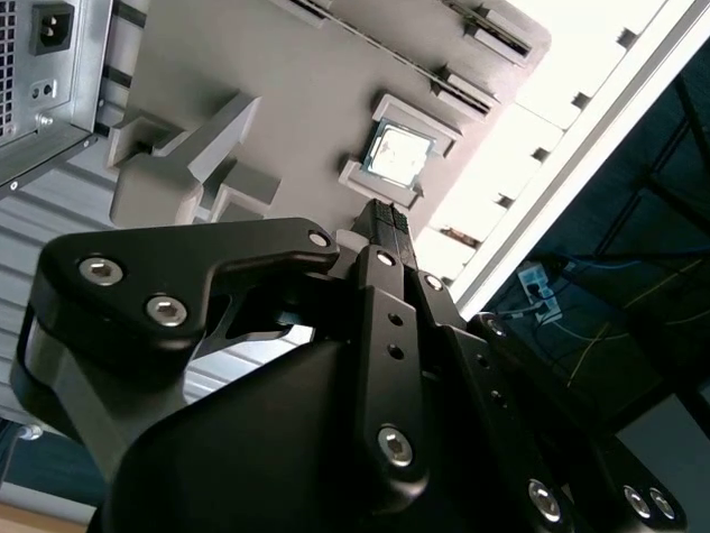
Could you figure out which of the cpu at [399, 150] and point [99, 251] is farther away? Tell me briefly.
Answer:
Farther: the cpu at [399, 150]
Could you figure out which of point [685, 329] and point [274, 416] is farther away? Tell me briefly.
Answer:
Farther: point [685, 329]
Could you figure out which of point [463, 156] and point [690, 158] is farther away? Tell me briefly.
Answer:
Farther: point [690, 158]
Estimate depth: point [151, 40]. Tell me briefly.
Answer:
About 0.266 metres from the camera.
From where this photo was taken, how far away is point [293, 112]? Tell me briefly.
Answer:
Around 0.286 metres.
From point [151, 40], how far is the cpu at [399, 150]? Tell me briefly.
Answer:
That's roughly 0.166 metres.
